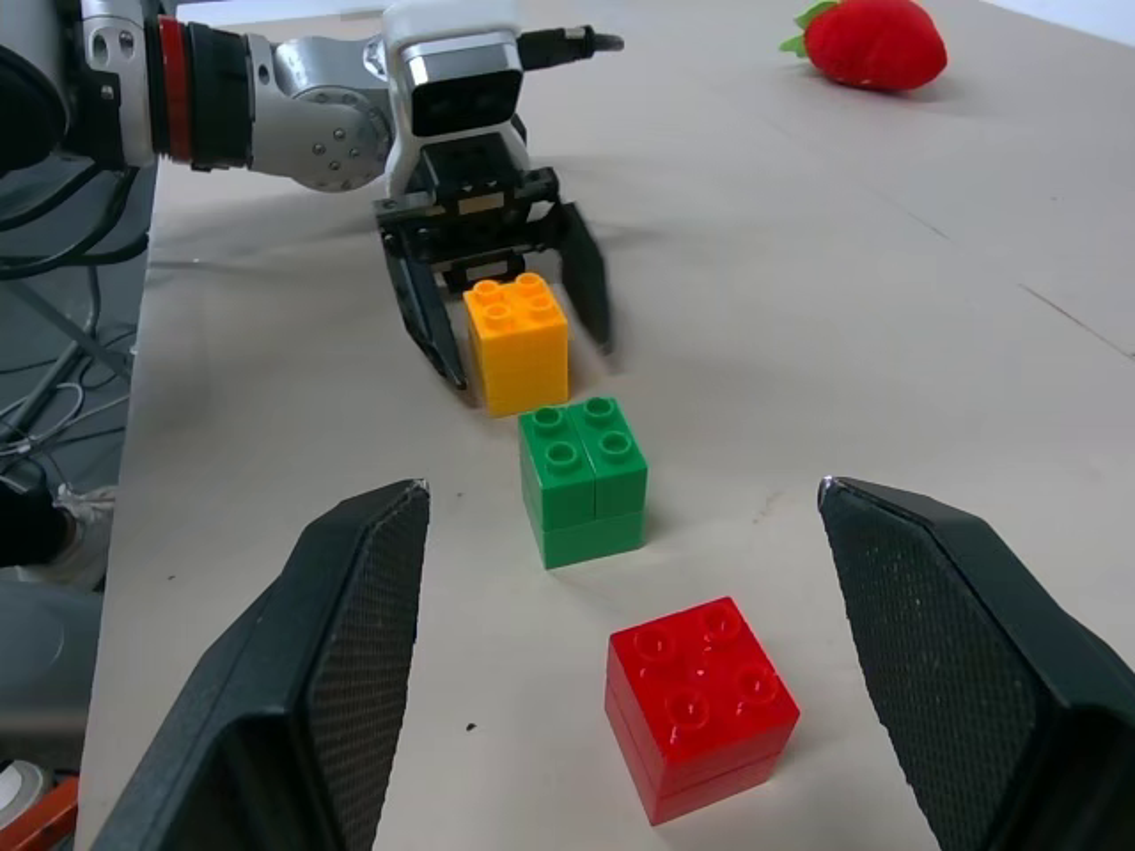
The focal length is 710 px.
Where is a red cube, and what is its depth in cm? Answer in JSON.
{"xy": [703, 713], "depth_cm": 14.0}
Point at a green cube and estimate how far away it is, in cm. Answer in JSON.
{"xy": [616, 460], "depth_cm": 19.2}
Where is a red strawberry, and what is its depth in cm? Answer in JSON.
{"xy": [880, 45], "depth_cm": 46.9}
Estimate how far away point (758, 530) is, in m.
0.218
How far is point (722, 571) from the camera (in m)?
0.208
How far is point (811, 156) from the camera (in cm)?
41.9
